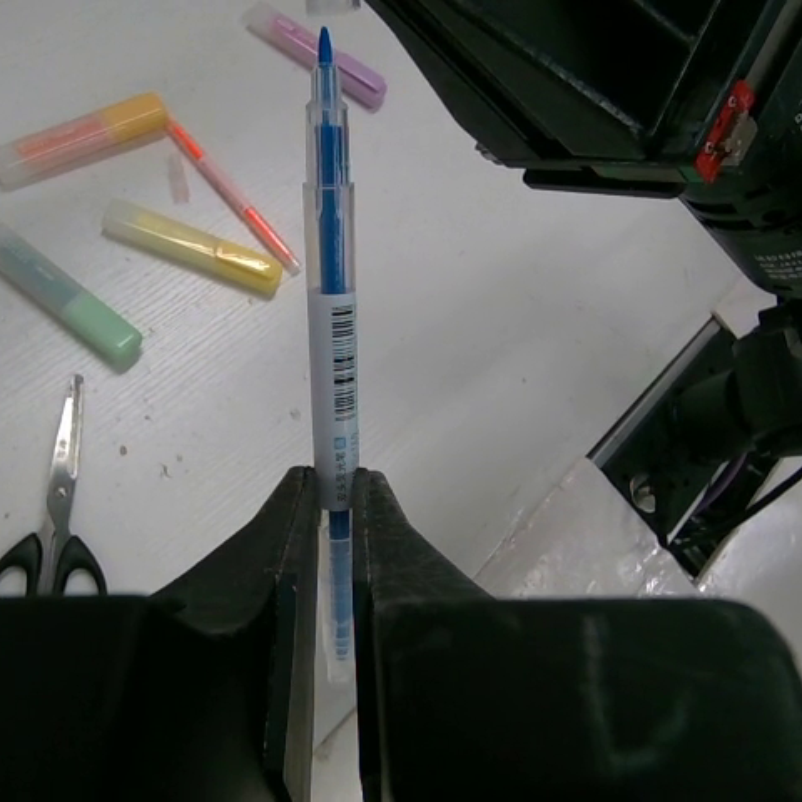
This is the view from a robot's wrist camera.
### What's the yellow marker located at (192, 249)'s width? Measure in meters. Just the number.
0.026

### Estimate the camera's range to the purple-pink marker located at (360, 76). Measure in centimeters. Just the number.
50.3

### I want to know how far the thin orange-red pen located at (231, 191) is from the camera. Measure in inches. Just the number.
17.9

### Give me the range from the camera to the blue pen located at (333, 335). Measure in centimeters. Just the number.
12.7

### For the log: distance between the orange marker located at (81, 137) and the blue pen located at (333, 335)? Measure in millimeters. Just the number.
379

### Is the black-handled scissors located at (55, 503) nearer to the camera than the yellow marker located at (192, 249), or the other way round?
black-handled scissors

